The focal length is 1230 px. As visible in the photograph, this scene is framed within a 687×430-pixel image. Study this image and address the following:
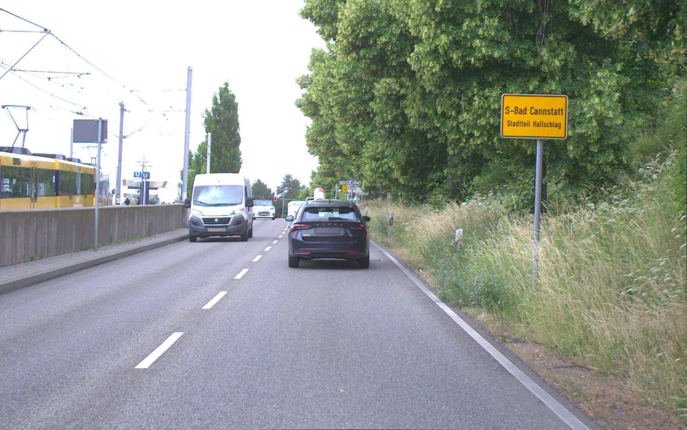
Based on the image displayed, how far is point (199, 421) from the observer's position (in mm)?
8377

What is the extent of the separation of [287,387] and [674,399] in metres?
3.05

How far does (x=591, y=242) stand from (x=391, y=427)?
11314 millimetres

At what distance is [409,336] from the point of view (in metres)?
13.8

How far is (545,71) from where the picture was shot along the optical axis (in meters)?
22.6

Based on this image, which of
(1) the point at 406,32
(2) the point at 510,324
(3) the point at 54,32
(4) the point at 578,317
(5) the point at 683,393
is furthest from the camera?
(3) the point at 54,32

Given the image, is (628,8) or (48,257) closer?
(628,8)

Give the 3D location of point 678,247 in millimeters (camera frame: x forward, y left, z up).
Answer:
(17076, -4703, -509)

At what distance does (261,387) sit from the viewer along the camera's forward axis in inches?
397

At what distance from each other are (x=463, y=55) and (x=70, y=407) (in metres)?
14.4

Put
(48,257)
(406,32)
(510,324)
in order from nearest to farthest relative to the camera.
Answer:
1. (510,324)
2. (406,32)
3. (48,257)

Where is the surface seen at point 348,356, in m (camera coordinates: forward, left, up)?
(11.97, -0.07, -1.41)

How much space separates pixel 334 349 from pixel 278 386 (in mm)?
2500

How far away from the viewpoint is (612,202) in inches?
883

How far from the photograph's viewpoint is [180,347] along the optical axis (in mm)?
12562

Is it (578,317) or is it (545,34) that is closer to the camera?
(578,317)

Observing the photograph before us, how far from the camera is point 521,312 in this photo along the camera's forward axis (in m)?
15.9

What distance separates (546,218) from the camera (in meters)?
22.0

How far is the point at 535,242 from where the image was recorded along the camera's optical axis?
18.5 m

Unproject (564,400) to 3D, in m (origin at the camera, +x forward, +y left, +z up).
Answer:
(9.54, -1.74, -1.47)

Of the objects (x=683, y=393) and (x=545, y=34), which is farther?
(x=545, y=34)

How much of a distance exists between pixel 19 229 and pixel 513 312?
10971 mm

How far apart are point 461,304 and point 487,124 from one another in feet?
18.1
